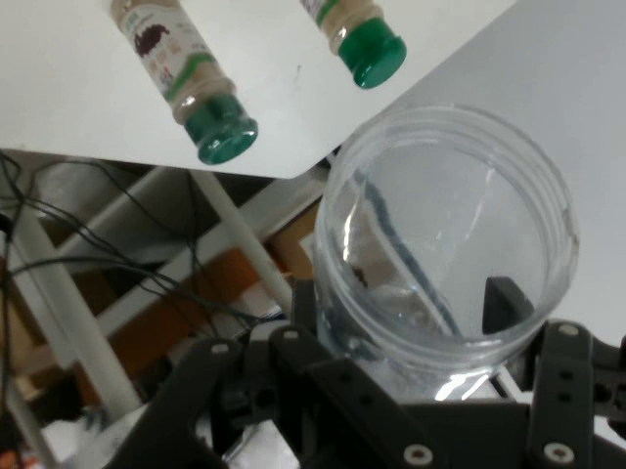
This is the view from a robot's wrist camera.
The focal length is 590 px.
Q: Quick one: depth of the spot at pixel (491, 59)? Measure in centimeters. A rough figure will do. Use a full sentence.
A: The spot at pixel (491, 59) has a depth from the camera of 86 centimeters.
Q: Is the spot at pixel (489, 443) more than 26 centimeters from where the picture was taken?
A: no
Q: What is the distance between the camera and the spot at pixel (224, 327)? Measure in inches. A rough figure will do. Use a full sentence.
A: The z-distance from the camera to the spot at pixel (224, 327) is 50 inches.
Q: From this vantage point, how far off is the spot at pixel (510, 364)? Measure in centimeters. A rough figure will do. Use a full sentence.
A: In this image, the depth of the spot at pixel (510, 364) is roughly 16 centimeters.
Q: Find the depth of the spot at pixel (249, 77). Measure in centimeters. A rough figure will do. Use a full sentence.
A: In camera coordinates, the spot at pixel (249, 77) has a depth of 49 centimeters.
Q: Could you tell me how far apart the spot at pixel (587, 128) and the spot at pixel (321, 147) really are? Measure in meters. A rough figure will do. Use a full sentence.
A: The segment joining the spot at pixel (587, 128) and the spot at pixel (321, 147) has a length of 0.38 meters.
